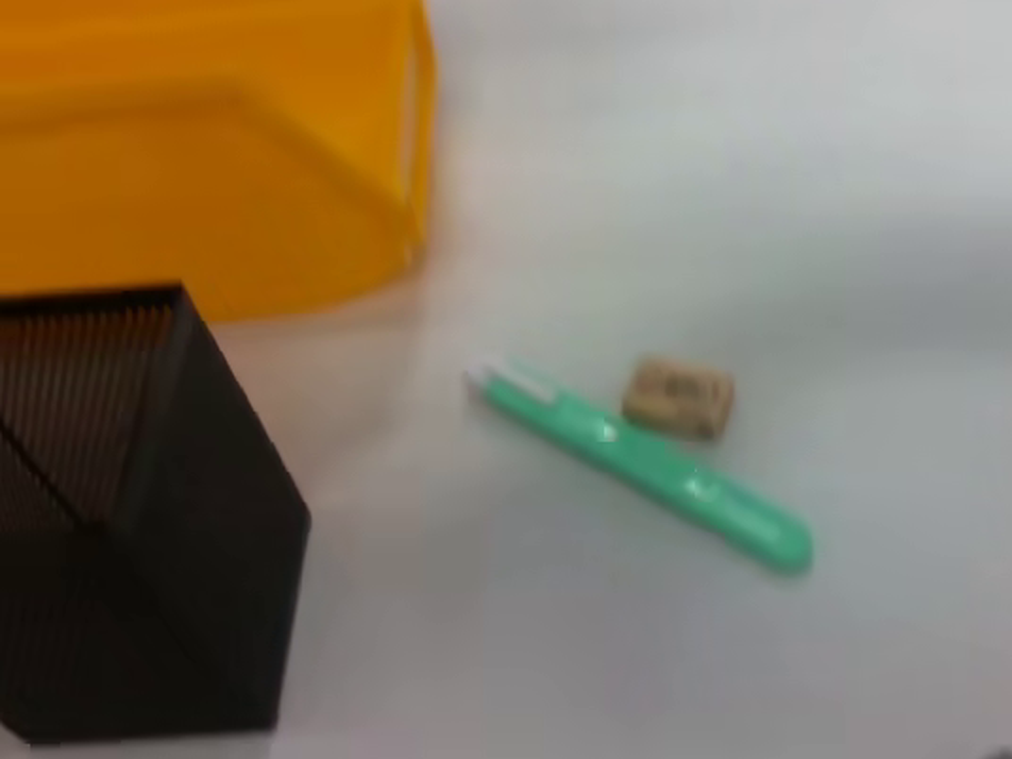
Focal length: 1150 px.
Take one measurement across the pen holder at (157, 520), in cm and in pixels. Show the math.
Actual span ~ 12.1 cm
Opposite edges: (154, 289), (154, 735)
Span in the image = 735 - 289 = 446 px
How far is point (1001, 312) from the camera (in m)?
0.391
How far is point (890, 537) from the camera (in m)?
0.338
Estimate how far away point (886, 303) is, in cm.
39.9
